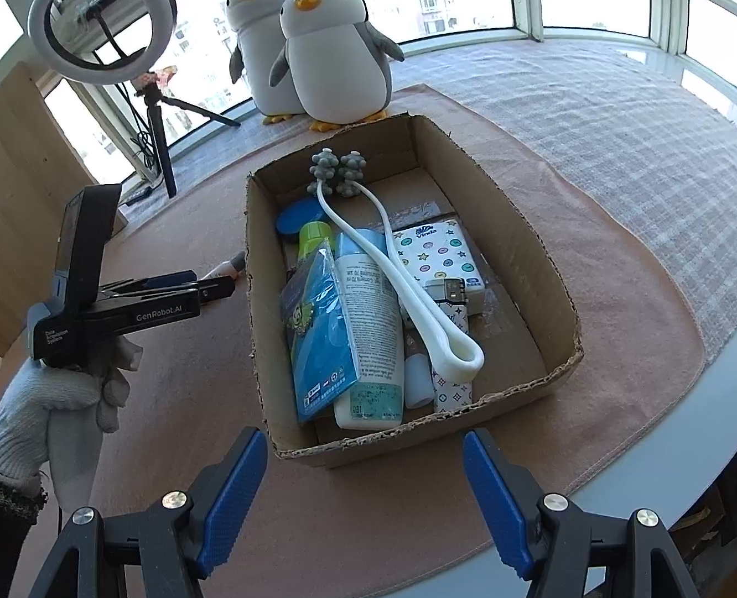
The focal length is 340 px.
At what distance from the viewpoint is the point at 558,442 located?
172 mm

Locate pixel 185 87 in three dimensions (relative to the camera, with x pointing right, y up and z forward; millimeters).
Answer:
(-332, 409, 479)

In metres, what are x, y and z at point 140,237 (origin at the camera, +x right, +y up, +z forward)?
(-0.343, 0.104, 0.431)

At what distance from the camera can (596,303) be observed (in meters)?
0.214

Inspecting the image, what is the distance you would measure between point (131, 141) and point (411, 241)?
571 mm

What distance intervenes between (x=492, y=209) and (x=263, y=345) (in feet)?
0.575

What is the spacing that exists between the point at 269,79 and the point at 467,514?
0.529 metres

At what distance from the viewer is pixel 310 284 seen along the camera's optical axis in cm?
22.1

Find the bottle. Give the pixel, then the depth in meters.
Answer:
(231, 265), 0.304 meters

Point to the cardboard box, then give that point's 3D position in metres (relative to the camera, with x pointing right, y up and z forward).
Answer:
(523,236), at (0.094, 0.040, 0.193)

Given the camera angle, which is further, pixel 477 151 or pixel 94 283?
pixel 477 151

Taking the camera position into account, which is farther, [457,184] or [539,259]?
[457,184]

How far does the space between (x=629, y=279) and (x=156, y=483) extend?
427 mm

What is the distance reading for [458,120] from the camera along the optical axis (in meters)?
0.381

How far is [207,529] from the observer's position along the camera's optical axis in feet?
0.183

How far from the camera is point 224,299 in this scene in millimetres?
302

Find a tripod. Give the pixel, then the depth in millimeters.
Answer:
(155, 115), 407 millimeters

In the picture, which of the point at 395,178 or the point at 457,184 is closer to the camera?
the point at 457,184

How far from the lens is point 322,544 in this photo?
6.73 inches

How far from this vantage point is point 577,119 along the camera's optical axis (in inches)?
13.88
